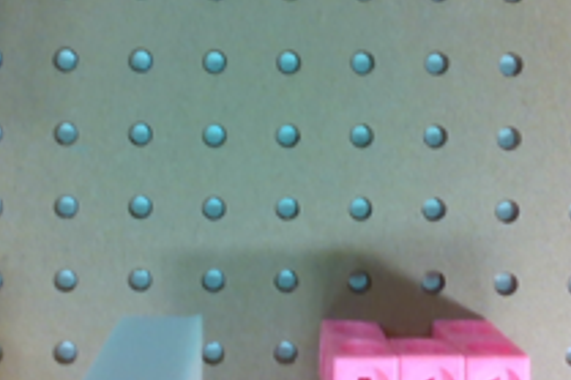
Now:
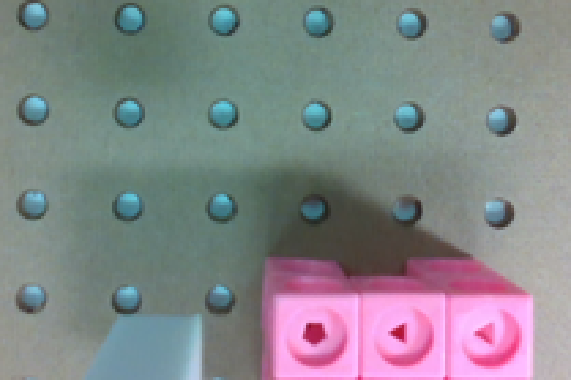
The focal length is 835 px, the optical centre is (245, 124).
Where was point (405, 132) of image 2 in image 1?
[431, 221]
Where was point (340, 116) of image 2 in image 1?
[379, 208]
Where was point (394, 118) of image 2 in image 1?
[422, 210]
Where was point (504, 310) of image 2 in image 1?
[508, 367]
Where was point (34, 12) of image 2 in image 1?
[140, 131]
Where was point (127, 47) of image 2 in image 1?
[212, 158]
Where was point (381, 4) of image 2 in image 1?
[410, 121]
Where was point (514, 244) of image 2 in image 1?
[518, 308]
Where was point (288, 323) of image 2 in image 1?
[344, 378]
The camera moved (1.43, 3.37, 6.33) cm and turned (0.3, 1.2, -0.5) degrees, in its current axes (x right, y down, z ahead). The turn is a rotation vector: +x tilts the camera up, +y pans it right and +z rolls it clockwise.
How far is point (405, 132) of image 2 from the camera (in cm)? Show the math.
Match in image 1: (431, 221)
Lens distortion: small
With the camera's turn undone = (431, 221) rotated by (-0.3, -1.2, 0.5) degrees = (412, 227)
Disparity in y = 227 - 132 = 95 px
Pixels from centre = 227 - 124 = 103 px
Depth = (focal length × move down - pixels from centre × move ahead) / disparity = (835 × 3.37 - 103 × 6.33) / 95 = (2813.95 - 651.99) / 95 = 2161.96 / 95 = 22.8 cm
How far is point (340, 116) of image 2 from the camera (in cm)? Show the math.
Match in image 1: (379, 208)
Lens distortion: small
With the camera's turn undone = (379, 208) rotated by (-0.3, -1.2, 0.5) degrees = (360, 213)
Disparity in y = 213 - 116 = 97 px
Pixels from centre = 213 - 124 = 89 px
Depth = (focal length × move down - pixels from centre × move ahead) / disparity = (835 × 3.37 - 89 × 6.33) / 97 = (2813.95 - 563.37) / 97 = 2250.58 / 97 = 23.2 cm
